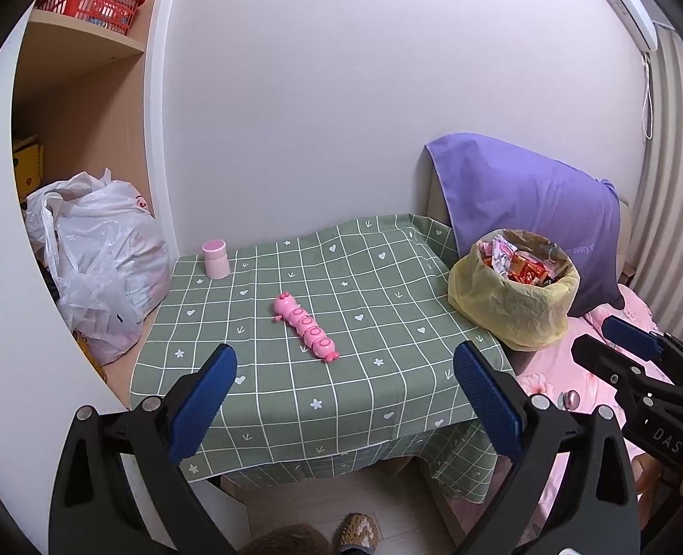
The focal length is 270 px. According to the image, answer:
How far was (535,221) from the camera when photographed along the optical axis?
0.56 m

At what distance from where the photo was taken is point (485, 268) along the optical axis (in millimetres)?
405

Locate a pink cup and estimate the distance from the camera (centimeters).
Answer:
(216, 259), 49.8 centimeters

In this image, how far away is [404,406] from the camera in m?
0.35

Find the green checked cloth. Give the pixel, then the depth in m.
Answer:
(369, 389), 0.335 m

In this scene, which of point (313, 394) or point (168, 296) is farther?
point (168, 296)

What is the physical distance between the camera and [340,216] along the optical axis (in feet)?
2.05

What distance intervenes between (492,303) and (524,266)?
0.11m

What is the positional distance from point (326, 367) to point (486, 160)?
0.56m

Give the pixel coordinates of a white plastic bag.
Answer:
(97, 265)

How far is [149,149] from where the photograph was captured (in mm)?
384

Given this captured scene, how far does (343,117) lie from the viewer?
501mm

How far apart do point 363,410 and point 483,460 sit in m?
0.35

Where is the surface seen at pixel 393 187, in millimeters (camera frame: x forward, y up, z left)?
(616, 213, -122)

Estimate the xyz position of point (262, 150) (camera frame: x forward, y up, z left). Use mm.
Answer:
(501, 258, 161)

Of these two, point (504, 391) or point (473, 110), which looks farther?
point (473, 110)

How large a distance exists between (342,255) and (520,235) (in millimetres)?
388

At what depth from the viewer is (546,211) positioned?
0.57 m

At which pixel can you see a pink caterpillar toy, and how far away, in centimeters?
[306, 327], 39.7 centimeters

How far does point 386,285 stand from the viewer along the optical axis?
535mm

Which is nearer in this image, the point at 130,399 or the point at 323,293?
the point at 130,399

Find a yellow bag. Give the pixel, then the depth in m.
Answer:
[514, 300], 0.363 m

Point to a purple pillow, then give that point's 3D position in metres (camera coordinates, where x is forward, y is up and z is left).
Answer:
[534, 207], at (0.553, 0.177, -0.488)
